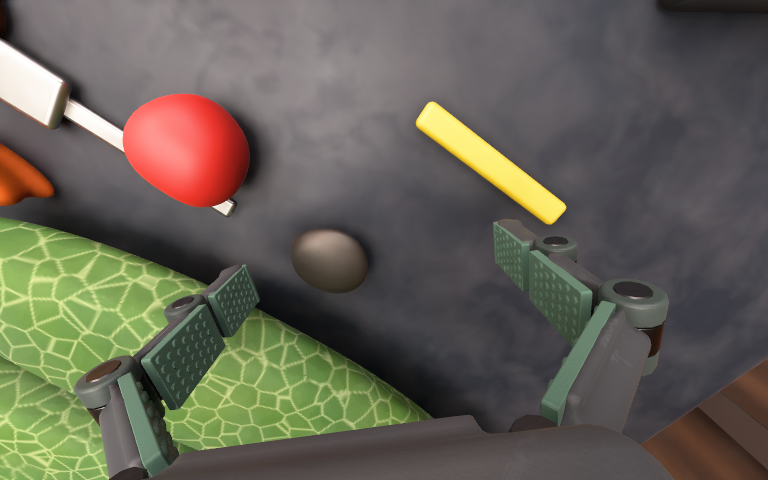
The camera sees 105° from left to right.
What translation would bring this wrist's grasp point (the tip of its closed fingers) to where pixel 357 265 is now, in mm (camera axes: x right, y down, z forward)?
(-11, 5, 36)

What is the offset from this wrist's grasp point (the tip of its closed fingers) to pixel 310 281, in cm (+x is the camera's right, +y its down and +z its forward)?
(-4.6, 1.7, 4.6)

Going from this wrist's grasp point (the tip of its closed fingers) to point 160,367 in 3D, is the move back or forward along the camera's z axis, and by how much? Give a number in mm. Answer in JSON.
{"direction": "back", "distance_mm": 65}

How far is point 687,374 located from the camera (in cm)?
27.1

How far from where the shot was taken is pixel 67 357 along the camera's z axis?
0.565 feet

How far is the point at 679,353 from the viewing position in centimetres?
26.2

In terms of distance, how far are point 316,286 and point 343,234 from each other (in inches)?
1.88

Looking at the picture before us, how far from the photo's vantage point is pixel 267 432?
0.198 metres

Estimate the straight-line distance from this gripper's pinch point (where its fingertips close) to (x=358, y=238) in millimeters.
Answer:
54

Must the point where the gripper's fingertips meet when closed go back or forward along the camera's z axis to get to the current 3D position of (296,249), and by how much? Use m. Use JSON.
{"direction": "forward", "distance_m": 0.034}

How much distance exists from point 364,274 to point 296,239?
2.09 inches

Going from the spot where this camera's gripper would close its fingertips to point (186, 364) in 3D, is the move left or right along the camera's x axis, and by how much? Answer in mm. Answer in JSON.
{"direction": "left", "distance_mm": 69}

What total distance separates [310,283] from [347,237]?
1.90 inches

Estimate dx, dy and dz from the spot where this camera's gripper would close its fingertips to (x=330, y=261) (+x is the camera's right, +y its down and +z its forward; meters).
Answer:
(-0.029, 0.002, 0.031)

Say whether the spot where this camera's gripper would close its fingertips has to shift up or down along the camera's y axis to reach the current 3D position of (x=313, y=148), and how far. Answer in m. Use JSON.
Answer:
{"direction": "up", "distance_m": 0.073}

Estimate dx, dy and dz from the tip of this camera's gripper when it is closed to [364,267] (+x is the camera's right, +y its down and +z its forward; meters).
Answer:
(-0.006, 0.006, 0.039)

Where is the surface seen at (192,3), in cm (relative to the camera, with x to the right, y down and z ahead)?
(-10.8, -13.3, 16.8)

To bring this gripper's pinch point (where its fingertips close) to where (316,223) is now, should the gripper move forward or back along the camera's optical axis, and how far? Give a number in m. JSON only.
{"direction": "forward", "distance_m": 0.047}

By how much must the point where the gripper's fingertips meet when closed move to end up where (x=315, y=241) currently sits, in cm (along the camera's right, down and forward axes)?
(-3.8, -1.2, 2.9)

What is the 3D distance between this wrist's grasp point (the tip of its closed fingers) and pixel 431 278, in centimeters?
8.0
